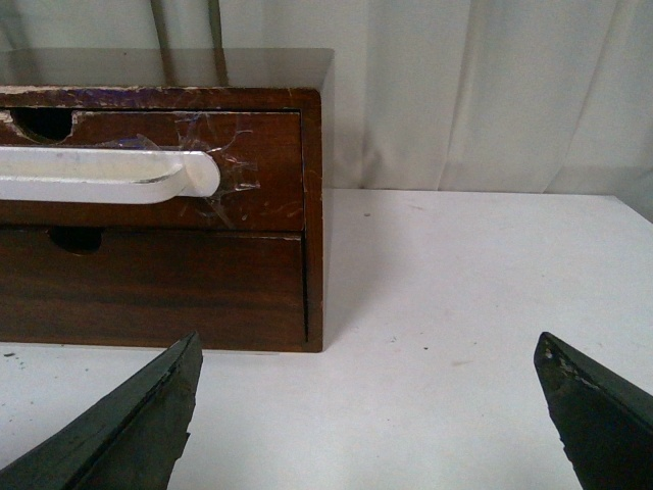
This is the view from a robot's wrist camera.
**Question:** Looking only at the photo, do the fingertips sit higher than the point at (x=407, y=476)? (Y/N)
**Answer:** Y

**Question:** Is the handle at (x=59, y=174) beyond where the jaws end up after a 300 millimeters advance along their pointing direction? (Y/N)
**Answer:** N

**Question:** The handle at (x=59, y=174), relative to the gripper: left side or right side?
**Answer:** left

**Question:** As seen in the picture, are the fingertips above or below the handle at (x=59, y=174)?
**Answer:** below

